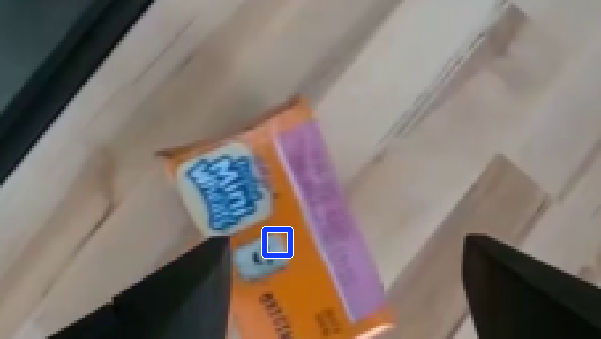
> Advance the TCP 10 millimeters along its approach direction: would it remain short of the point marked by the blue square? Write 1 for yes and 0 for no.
1
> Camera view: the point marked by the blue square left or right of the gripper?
Left
